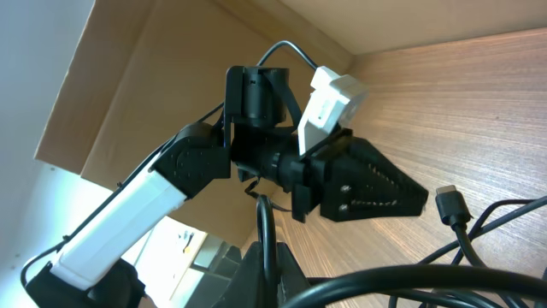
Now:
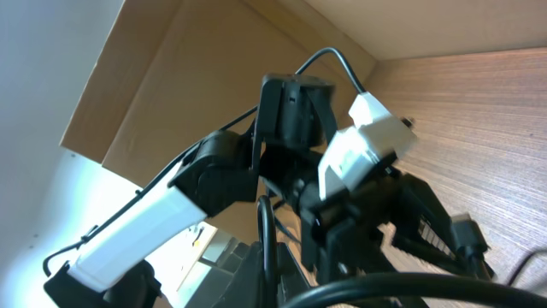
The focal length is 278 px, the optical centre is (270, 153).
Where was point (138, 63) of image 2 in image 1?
[111, 70]
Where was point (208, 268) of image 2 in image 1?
[201, 274]
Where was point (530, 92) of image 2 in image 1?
[494, 77]
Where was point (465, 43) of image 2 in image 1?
[433, 33]
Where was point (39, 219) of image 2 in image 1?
[20, 238]
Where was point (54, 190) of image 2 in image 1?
[34, 206]
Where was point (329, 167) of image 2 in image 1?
moved
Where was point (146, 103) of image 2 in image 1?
[123, 110]
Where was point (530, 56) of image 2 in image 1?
[492, 42]
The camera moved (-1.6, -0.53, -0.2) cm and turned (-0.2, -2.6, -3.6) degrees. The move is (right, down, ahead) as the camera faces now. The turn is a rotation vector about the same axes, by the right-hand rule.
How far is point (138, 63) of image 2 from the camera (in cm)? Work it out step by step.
Same point in image 1: (111, 70)
Lens distortion: small
Corrected for the turn = (111, 70) rotated by (0.2, 2.6, 3.6) degrees = (133, 62)
Shift in x = 133 − 138 = -5 px, too small to triangulate
Depth by eye ≈ 83.4 cm
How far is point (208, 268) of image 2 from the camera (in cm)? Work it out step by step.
Same point in image 1: (201, 274)
Lens distortion: small
Corrected for the turn = (201, 274) rotated by (0.2, 2.6, 3.6) degrees = (207, 267)
Shift in x = 207 − 208 = -1 px, too small to triangulate
Depth by eye ≈ 266.6 cm
